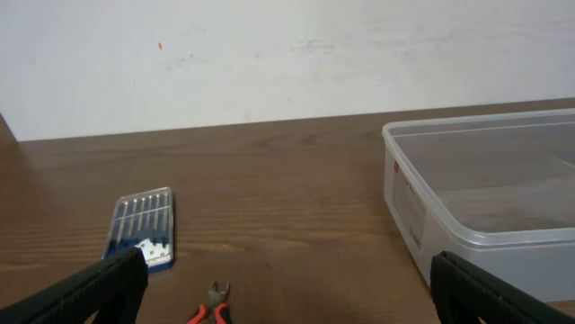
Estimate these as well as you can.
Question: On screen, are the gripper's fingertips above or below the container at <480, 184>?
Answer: below

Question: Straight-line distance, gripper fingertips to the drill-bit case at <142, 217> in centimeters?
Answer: approximately 32.7 cm

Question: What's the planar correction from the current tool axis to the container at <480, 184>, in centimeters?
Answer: right by 25.0 cm / down by 12.1 cm

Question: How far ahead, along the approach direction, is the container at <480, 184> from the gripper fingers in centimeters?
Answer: approximately 25.9 cm

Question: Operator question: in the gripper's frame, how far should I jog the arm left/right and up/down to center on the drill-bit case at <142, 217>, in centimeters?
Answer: left by 18.5 cm / down by 15.0 cm

